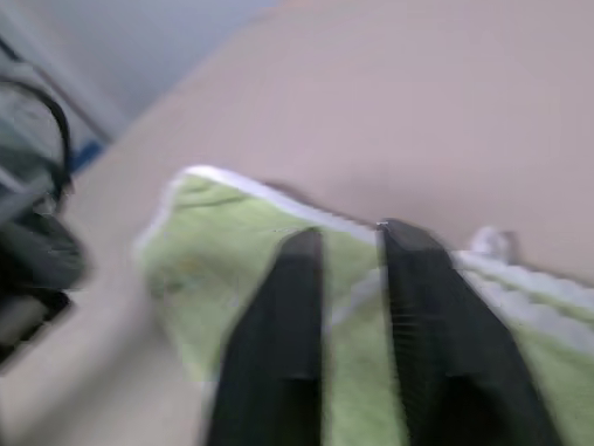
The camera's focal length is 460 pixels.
[request] What distance is point (192, 270) from the camera at?
[reply] 0.315 m
[request] Is it point (525, 223) or point (101, 374) that's closer to the camera?
[reply] Point (525, 223)
[request] Please identify which of point (506, 253) and point (432, 269) is nearest the camera.
[reply] Point (432, 269)
[request] How far does the camera sit from point (111, 361)?
[reply] 0.298 m
[request] Tell me the distance between point (192, 270) and point (258, 224).
[reply] 0.056 m
